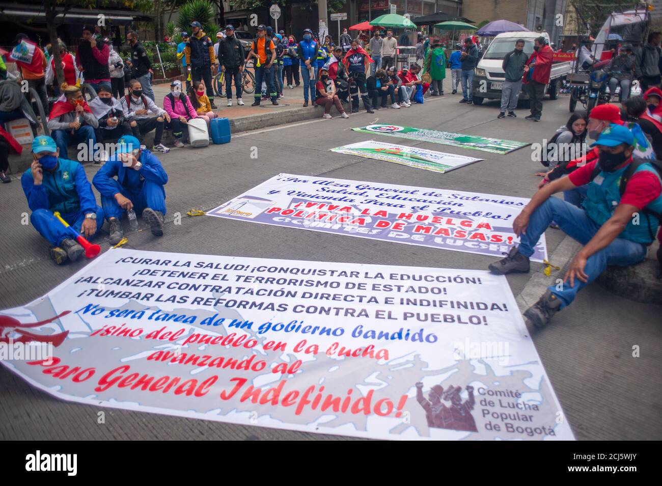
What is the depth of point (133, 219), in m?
5.227
